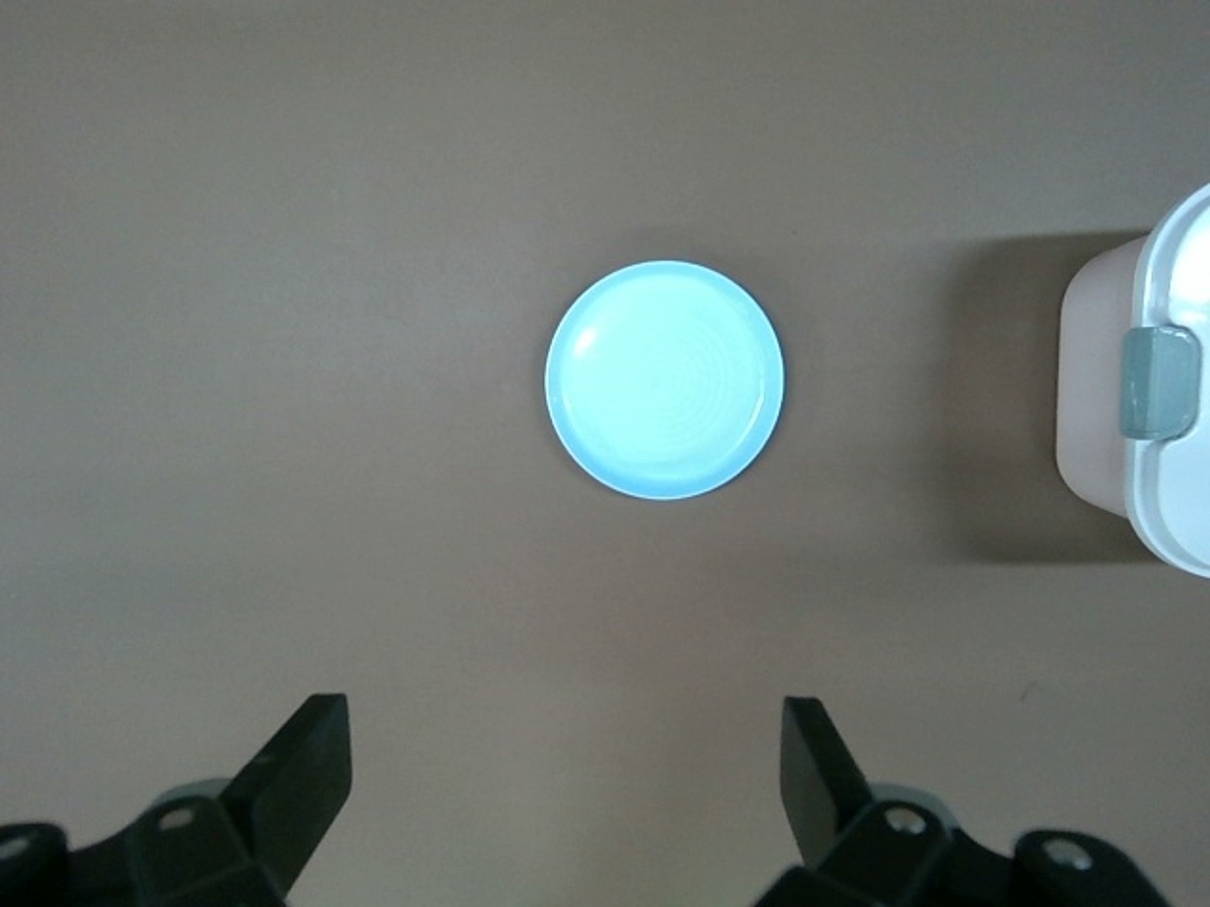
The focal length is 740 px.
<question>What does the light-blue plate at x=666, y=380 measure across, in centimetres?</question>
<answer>18.6cm.</answer>
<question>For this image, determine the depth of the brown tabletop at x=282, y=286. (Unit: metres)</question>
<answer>0.600m.</answer>
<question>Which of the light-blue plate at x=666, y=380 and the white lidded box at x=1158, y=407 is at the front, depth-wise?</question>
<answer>The white lidded box.</answer>
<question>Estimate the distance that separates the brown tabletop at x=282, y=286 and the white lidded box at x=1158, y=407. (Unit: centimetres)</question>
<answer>62.3cm.</answer>
